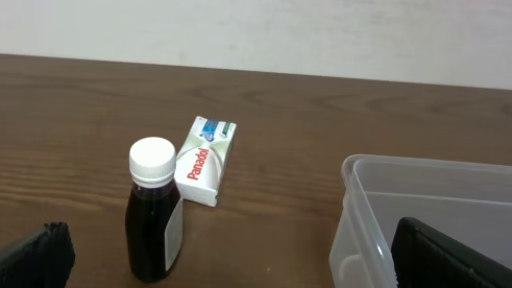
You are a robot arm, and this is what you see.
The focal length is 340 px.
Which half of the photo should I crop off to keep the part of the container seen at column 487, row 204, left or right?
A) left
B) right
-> A
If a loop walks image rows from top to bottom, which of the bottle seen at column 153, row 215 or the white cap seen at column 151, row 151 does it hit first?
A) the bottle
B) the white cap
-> B
